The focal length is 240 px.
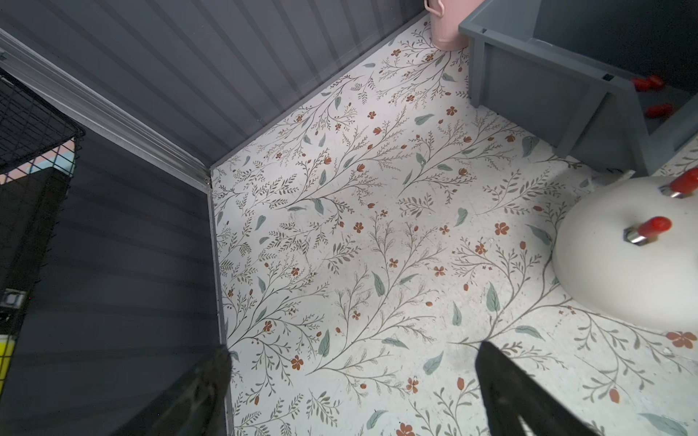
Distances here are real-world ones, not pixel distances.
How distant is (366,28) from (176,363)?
669 millimetres

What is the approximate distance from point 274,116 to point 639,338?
2.145 ft

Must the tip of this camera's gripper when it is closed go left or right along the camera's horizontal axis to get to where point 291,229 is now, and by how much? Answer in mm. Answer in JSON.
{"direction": "left", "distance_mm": 106}

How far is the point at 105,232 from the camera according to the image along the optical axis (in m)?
0.382

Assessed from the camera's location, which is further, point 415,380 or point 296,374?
point 296,374

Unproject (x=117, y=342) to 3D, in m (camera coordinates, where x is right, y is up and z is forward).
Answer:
(-0.314, -0.159, 0.331)

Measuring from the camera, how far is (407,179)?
0.394m

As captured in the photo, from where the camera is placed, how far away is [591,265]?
203mm

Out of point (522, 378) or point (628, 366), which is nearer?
point (522, 378)

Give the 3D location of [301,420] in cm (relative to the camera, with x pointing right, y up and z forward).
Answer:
(-6.4, -25.6, 32.9)

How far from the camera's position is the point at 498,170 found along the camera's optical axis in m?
0.344

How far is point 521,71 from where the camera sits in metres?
0.284

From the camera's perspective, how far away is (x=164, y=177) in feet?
1.733

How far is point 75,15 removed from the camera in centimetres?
34.7

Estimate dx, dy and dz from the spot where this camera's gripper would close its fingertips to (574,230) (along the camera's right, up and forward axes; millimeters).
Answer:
(203, 39, 124)

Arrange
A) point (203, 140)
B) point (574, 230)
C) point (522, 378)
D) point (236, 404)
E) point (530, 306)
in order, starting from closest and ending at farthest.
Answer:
point (522, 378) < point (574, 230) < point (530, 306) < point (236, 404) < point (203, 140)

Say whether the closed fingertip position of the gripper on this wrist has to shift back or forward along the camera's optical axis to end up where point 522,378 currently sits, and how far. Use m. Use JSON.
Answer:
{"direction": "back", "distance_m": 0.022}

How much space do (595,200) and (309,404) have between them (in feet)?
1.272

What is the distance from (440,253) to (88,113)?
2.028 feet

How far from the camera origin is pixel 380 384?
308mm

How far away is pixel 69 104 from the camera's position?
0.401m

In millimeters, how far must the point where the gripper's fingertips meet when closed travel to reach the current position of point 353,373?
271

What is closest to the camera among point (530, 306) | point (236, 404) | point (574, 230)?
point (574, 230)

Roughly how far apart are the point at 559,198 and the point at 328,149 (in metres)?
0.366

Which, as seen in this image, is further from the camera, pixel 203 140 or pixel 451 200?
pixel 203 140

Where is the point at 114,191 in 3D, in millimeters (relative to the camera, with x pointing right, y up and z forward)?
(-407, 42, 424)

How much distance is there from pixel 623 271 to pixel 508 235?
0.420 feet
